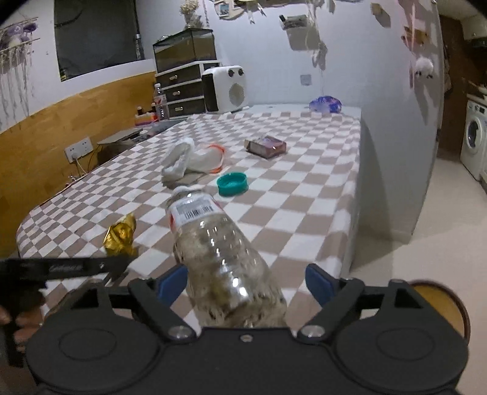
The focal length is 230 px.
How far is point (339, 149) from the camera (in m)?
0.458
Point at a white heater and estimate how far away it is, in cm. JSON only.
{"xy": [225, 90], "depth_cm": 90.2}
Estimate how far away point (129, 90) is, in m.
1.164
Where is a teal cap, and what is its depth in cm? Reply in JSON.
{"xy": [232, 183], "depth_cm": 37.6}
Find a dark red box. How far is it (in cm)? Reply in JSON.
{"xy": [266, 146], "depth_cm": 45.7}
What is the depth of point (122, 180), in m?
0.495
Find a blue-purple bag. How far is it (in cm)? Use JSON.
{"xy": [325, 105], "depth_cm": 74.1}
